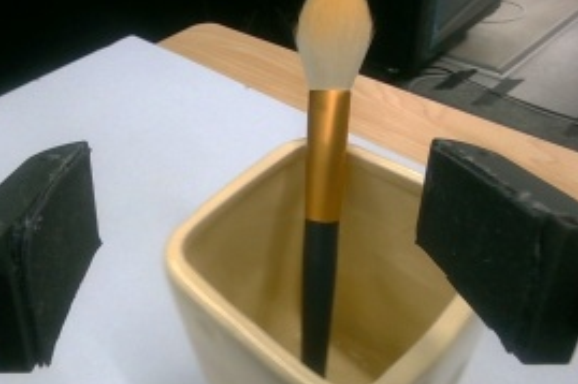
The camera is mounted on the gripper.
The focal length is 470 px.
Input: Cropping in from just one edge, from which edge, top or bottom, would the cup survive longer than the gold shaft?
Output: top
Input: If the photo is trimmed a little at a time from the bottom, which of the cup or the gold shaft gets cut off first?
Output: the cup
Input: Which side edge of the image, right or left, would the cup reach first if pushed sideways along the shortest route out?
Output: right
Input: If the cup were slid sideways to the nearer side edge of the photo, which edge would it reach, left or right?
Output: right
